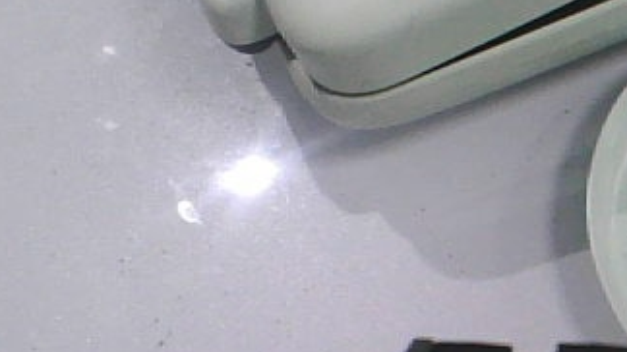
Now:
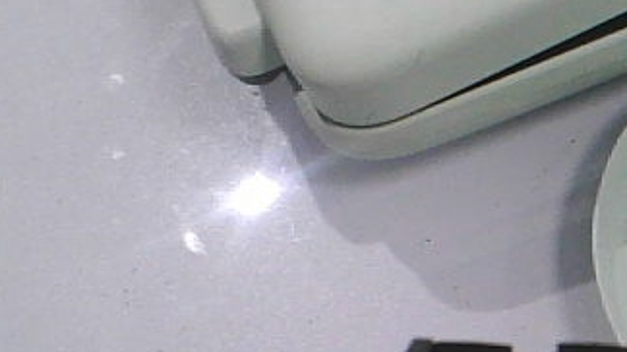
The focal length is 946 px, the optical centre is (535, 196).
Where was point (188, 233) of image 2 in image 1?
[183, 202]
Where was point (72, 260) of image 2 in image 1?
[68, 230]
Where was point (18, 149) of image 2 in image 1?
[12, 121]
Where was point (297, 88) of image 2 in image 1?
[290, 56]
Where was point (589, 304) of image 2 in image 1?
[583, 272]
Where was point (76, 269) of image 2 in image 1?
[72, 240]
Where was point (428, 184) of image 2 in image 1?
[423, 154]
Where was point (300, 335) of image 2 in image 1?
[297, 304]
